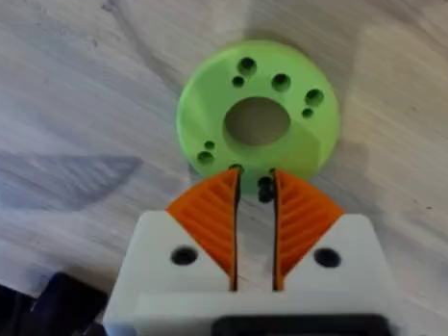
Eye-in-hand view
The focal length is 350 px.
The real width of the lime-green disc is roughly 85 mm.
